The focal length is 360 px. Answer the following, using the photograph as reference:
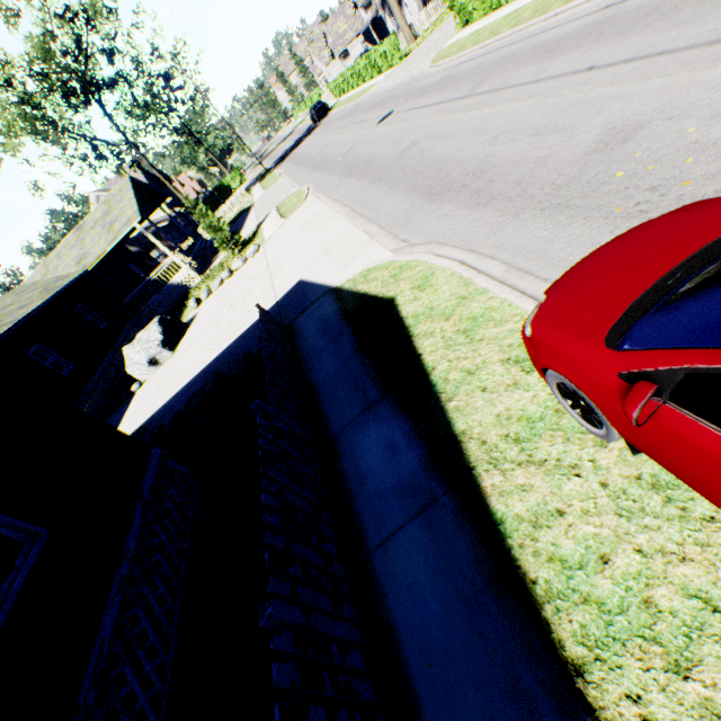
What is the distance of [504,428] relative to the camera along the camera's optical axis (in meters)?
3.59

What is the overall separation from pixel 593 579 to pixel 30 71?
1602 inches

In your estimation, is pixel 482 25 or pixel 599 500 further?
pixel 482 25

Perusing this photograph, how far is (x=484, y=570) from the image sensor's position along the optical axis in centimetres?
293

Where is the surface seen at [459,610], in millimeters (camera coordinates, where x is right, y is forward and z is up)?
(784, 2867, -1985)

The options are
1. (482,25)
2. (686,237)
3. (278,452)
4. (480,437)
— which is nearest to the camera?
(686,237)

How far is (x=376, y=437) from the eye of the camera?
4602mm

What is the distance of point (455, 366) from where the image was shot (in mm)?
4516

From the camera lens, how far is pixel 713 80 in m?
5.02

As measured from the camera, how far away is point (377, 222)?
31.5 ft

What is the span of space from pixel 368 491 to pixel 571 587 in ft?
6.99

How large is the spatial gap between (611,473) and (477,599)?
1.44m

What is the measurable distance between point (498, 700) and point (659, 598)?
4.05ft

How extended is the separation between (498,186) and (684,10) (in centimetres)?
466

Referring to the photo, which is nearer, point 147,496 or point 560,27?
point 147,496

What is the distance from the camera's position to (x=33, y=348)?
15.2 meters

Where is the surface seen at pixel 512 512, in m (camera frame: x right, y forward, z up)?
(1.29, 3.07, -1.29)

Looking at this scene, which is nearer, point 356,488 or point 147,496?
point 356,488

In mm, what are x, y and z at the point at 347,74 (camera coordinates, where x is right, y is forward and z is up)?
(-1362, 37906, 30029)

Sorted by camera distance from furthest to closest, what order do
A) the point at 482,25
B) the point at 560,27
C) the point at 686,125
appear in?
the point at 482,25 → the point at 560,27 → the point at 686,125

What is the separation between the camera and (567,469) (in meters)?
3.01

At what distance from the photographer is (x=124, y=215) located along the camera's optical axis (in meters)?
20.8

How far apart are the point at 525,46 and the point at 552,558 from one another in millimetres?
14745
